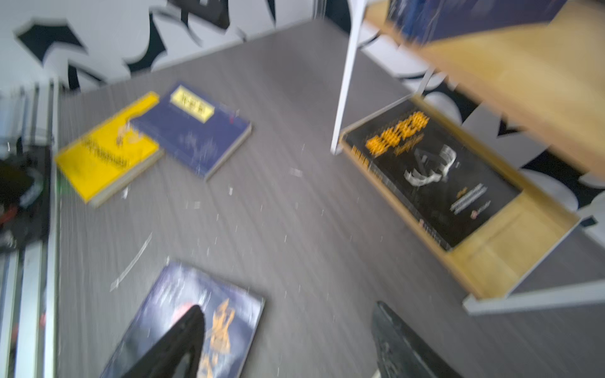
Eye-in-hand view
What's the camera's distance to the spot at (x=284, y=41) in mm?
582 mm
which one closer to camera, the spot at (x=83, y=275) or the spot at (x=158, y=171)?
The spot at (x=83, y=275)
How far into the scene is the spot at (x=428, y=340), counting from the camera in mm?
256 mm
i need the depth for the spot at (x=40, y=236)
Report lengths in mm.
316 mm
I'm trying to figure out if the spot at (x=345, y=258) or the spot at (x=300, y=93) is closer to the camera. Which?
The spot at (x=345, y=258)
